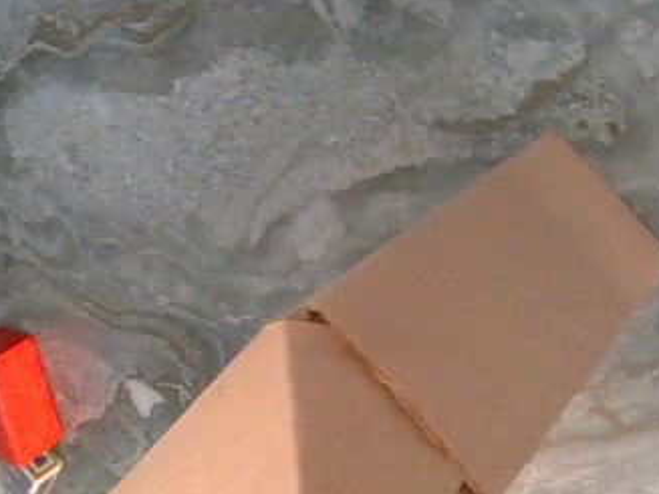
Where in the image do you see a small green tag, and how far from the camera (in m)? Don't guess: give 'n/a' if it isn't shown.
n/a
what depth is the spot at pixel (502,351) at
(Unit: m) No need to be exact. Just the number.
0.14
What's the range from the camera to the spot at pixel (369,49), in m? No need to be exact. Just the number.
0.21
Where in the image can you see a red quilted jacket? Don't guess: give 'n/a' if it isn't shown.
n/a
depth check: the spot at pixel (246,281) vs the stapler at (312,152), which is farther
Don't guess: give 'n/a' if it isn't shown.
n/a
